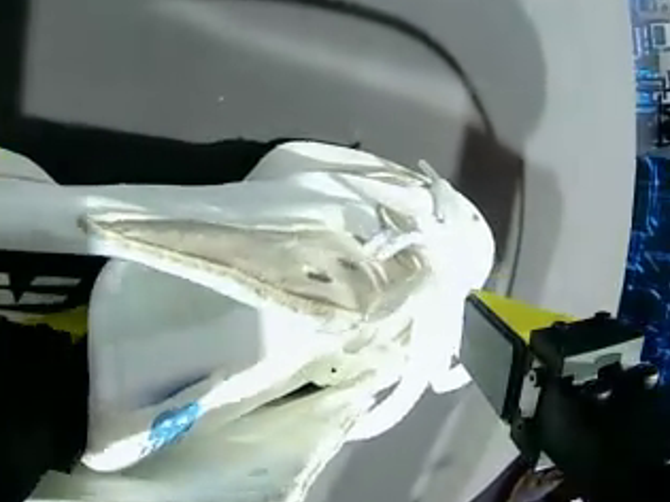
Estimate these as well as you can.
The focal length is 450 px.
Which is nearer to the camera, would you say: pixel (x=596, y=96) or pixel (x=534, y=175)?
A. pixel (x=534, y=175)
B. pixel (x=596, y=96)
A. pixel (x=534, y=175)
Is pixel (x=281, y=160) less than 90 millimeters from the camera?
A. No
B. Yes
A. No
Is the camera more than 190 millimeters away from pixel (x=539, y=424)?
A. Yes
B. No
B. No
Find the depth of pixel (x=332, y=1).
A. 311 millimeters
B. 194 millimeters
B. 194 millimeters
